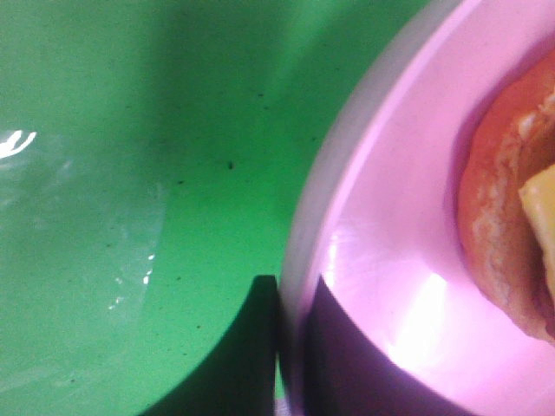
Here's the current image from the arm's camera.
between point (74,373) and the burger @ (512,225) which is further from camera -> point (74,373)
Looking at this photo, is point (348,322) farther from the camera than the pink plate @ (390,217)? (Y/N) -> N
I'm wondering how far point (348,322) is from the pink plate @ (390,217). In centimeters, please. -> 4.3 centimeters
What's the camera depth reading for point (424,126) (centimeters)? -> 11.7 centimeters
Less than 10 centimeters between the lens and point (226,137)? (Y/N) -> N
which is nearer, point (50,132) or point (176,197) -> point (50,132)
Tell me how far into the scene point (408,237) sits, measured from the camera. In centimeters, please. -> 12.7 centimeters
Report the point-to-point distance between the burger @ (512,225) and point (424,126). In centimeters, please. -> 3.8 centimeters
